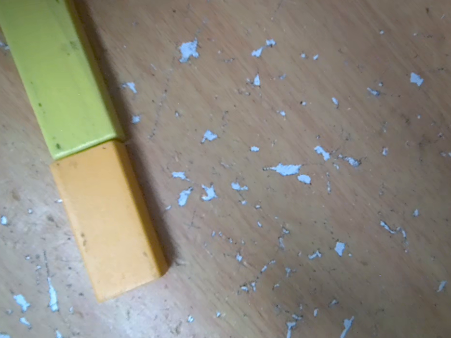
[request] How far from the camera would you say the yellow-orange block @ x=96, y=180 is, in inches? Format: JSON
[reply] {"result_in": 5.5}
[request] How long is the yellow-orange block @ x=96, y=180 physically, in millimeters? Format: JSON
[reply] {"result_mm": 59}
